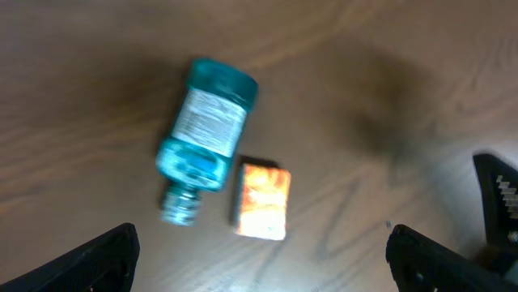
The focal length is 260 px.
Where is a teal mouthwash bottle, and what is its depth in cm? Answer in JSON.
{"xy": [195, 156], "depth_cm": 25.4}
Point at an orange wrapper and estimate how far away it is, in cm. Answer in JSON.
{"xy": [265, 181], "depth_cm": 27.7}
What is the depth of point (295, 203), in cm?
30.7
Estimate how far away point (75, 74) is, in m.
0.273
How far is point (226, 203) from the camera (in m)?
0.289
